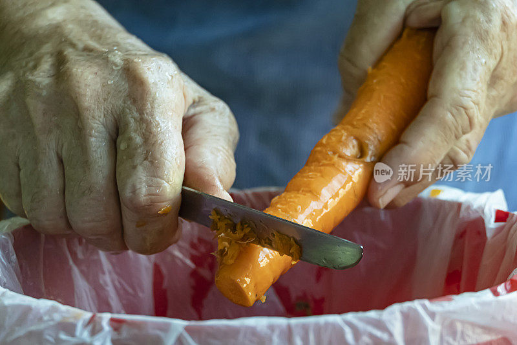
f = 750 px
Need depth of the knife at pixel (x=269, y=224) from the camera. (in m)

0.263 meters

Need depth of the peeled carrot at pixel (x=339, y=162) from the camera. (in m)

0.313 meters

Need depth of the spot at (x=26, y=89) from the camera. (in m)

0.291 meters

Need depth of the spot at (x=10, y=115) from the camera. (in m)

0.293 meters

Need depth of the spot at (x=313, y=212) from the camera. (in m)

0.298 meters

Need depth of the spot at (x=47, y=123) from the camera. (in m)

0.287 meters

